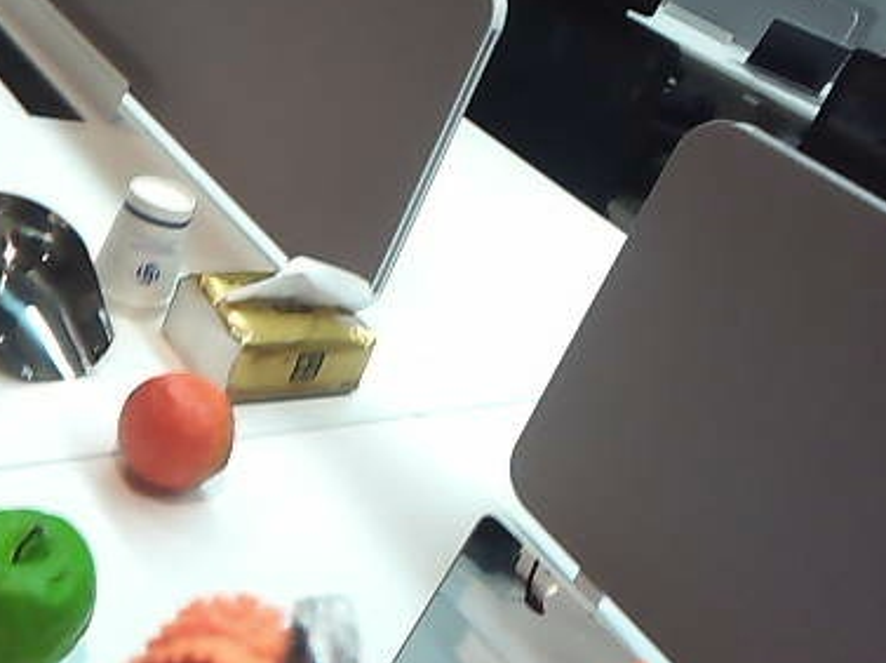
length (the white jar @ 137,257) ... 10.5 cm
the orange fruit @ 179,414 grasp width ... 7.0 cm
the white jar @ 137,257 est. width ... 5.5 cm
